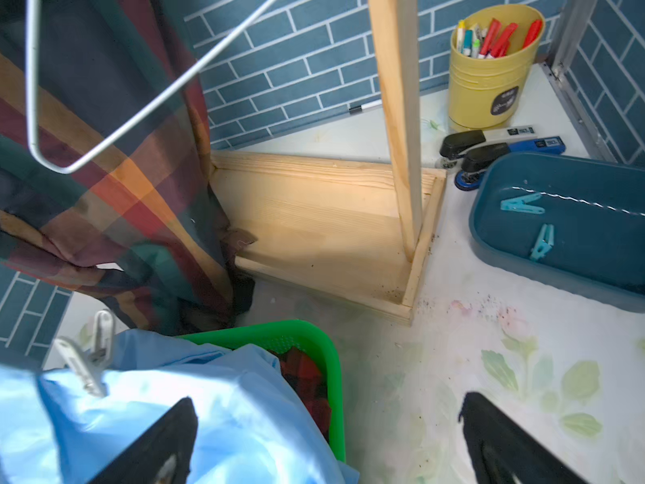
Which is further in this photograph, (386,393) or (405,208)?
(386,393)

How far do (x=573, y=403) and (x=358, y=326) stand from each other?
0.894ft

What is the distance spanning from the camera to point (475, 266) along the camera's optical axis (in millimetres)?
418

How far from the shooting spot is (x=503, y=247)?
413 mm

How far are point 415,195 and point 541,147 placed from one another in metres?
0.281

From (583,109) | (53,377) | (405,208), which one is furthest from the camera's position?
(583,109)

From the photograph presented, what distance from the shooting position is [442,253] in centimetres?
44.0

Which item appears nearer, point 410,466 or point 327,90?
point 410,466

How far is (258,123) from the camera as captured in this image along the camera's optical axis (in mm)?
714

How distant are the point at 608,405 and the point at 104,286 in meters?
0.693

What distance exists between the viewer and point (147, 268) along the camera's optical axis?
42.0 centimetres

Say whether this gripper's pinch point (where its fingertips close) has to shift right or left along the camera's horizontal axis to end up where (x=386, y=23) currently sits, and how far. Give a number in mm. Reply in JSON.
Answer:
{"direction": "right", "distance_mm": 36}

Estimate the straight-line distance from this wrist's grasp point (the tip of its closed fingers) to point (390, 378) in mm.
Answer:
333

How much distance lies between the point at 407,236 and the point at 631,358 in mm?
296

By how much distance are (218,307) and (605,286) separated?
1.740 ft

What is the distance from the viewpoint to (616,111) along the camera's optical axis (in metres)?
0.455

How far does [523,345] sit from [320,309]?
0.950ft

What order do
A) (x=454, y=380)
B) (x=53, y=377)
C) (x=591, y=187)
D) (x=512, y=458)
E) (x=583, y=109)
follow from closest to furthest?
1. (x=512, y=458)
2. (x=53, y=377)
3. (x=454, y=380)
4. (x=591, y=187)
5. (x=583, y=109)

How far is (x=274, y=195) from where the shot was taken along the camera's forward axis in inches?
23.64

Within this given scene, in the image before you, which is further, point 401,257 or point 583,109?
point 583,109

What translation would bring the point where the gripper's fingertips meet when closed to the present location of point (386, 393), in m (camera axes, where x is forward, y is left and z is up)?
(0.284, -0.089, -0.146)

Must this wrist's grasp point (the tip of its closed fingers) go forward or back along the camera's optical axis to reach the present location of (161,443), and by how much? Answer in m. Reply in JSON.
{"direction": "back", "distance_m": 0.021}

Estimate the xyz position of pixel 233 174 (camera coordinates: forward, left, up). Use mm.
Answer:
(676, 218, 154)

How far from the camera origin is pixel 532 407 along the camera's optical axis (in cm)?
32.8

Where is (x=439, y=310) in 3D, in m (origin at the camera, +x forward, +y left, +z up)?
(0.405, -0.176, -0.096)

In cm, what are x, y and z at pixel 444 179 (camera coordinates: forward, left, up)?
(44.1, -19.7, 9.3)

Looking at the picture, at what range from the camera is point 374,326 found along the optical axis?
42.0 cm
